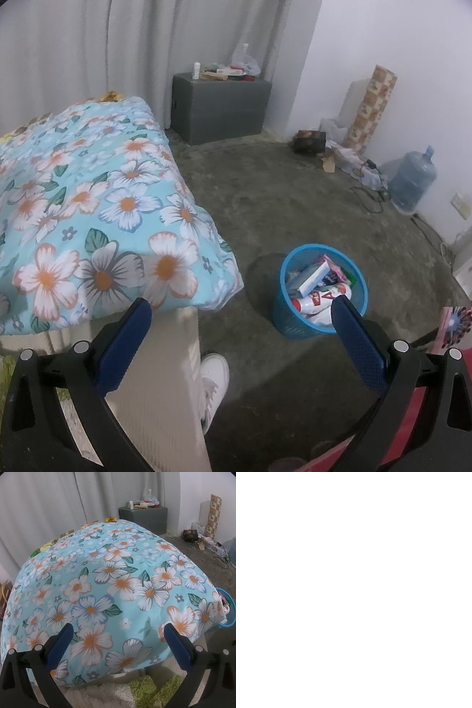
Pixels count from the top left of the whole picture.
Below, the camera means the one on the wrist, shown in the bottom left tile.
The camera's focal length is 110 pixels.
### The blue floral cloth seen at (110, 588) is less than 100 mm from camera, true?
No

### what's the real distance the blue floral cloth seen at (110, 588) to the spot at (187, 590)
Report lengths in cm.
Best guess: 14.4 cm.

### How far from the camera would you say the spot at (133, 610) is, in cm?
Approximately 17.0 cm.

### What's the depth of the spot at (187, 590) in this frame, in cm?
Approximately 17.8 cm.

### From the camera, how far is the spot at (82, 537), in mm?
379 mm.

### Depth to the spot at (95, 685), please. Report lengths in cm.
The depth is 14.9 cm.

